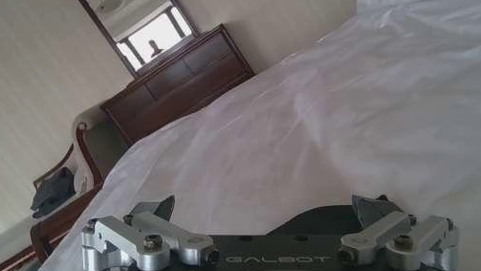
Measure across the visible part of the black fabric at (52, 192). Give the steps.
Actual span ≈ 42.3 cm
Edges: (31, 208), (72, 178)
Apparent span = √((72 - 31)² + (208 - 178)²) = 51 px
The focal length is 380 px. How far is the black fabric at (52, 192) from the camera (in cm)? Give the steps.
Depth = focal length · actual span / apparent span = 380 · 42.3 / 51 = 315.2 cm
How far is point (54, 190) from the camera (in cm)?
298.9
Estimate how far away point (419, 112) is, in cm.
43.3
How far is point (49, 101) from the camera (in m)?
3.394
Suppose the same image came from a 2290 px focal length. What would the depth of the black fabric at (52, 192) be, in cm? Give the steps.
Depth = focal length · actual span / apparent span = 2290 · 42.3 / 51 = 1899.4 cm
